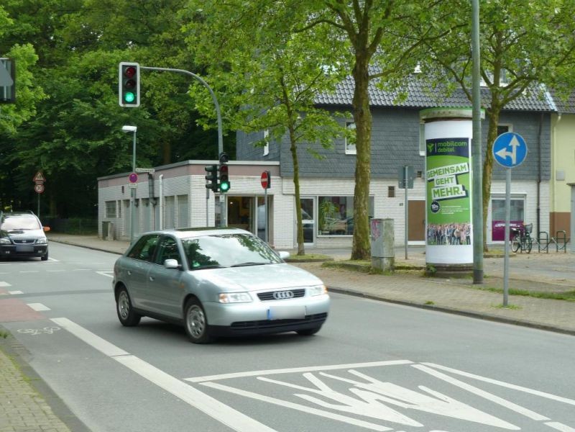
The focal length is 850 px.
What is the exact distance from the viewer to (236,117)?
30312mm

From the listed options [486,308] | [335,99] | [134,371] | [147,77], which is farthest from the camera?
[147,77]

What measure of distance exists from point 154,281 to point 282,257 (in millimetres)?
1784

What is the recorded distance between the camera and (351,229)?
37.3 metres

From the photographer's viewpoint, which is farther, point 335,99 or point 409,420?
point 335,99

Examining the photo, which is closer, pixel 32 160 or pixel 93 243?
pixel 93 243

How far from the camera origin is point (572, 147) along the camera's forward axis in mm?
40344

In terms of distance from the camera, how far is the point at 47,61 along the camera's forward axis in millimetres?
55844

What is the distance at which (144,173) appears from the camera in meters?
42.5

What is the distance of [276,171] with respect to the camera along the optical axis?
3659cm

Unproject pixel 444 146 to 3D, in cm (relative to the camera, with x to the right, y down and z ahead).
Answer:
(356, -157, 1930)

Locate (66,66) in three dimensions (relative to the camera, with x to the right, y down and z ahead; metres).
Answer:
(-14.14, -9.54, 54.50)

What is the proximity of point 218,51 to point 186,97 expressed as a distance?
2871 centimetres

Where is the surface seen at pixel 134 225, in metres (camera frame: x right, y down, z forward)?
(-8.11, 0.48, 45.25)

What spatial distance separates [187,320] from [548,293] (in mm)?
8236

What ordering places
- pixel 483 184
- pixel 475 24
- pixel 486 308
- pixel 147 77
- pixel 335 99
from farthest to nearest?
pixel 147 77 → pixel 335 99 → pixel 483 184 → pixel 475 24 → pixel 486 308

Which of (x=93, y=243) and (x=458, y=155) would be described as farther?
(x=93, y=243)

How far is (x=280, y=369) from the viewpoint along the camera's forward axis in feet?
28.5

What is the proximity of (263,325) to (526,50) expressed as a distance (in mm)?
17890

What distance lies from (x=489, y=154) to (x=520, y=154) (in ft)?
49.6

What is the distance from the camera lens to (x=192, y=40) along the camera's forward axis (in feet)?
81.1

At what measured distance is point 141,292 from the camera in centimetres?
1180

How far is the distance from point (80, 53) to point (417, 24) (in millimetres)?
36622
